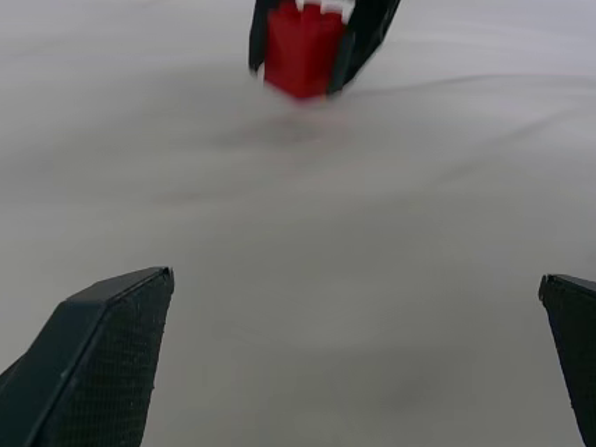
Q: Please tell me whether the spot at pixel (68, 403) or the spot at pixel (515, 156) is farther from the camera.
A: The spot at pixel (515, 156).
Q: Depth reading at the spot at pixel (130, 298)?
A: 8.2 cm.
Q: Is the spot at pixel (295, 135) less than 50 cm away from where the picture was taken? Return a boolean.
A: True
Q: distance from camera to the spot at pixel (522, 151)?
A: 28.8 cm.
Q: From where this photo was taken, how far away is the spot at pixel (139, 346)?
A: 8.2 cm.
Q: i need the depth for the spot at pixel (454, 166)
A: 26.8 cm.
Q: What distance is there between the spot at pixel (139, 346) and the spot at pixel (68, 403)?
A: 2.1 cm.
